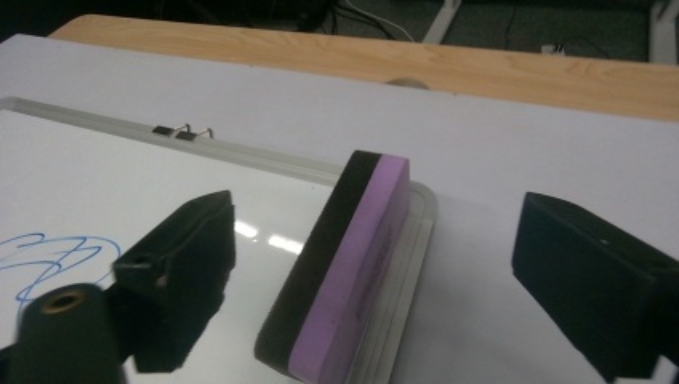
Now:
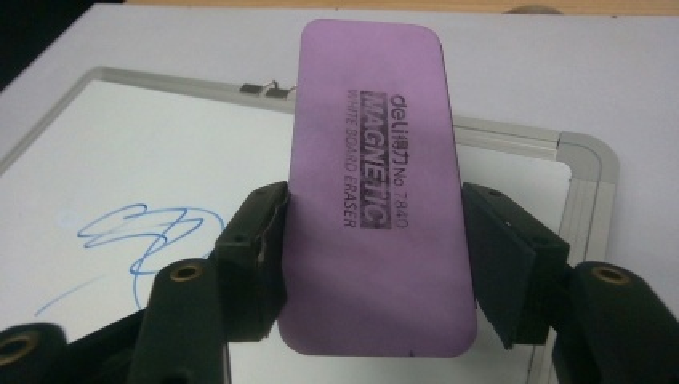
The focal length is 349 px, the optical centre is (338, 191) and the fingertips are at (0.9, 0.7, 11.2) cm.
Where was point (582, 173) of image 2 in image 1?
[412, 212]
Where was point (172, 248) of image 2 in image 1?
[65, 275]
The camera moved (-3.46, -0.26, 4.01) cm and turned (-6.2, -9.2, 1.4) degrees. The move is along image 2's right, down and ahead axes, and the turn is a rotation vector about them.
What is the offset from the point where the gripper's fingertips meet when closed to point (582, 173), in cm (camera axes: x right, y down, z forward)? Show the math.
Match in image 1: (412, 212)
Lens distortion: small
Without the rotation = (412, 212) rotated by (6.2, 9.2, -1.4) degrees = (473, 172)
Disparity in x = 473 - 582 = -109 px
Pixels from centre = 473 - 338 = 135 px
Depth = (focal length · move right - pixels from centre · move ahead) / disparity = (349 · (-3.46) - 135 · 4.01) / (-109) = (-1207.54 - 541.35) / (-109) = -1748.89 / (-109) = 16.0 cm
Right of the camera = (x - centre x) · depth / focal length = (582 - 338) · 16.0 / 349 = 11.2 cm
Down from the camera = (y - centre y) · depth / focal length = (173 - 191) · 16.0 / 349 = -0.8 cm
From the fingertips = (right, down, depth) - fingertips = (11.2, -0.8, 16.0) - (0.9, 0.7, 11.2) = (10.3, -1.5, 4.8) cm
Would closing now pinch that exact spot? no
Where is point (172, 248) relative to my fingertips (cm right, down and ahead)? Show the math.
Match in image 1: (65, 275)
Lens distortion: small
Without the rotation = (65, 275) rotated by (6.2, 9.2, -1.4) degrees = (151, 235)
Disparity in x = 151 - 172 = -21 px
Pixels from centre = 151 - 338 = -187 px
Depth = (focal length · move right - pixels from centre · move ahead) / disparity = (349 · (-3.46) - (-187) · 4.01) / (-21) = (-1207.54 - (-749.87)) / (-21) = -457.67 / (-21) = 21.8 cm
Right of the camera = (x - centre x) · depth / focal length = (172 - 338) · 21.8 / 349 = -10.4 cm
Down from the camera = (y - centre y) · depth / focal length = (248 - 191) · 21.8 / 349 = 3.6 cm
From the fingertips = (right, down, depth) - fingertips = (-10.4, 3.6, 21.8) - (0.9, 0.7, 11.2) = (-11.3, 2.9, 10.6) cm
Would closing now pinch that exact spot? no
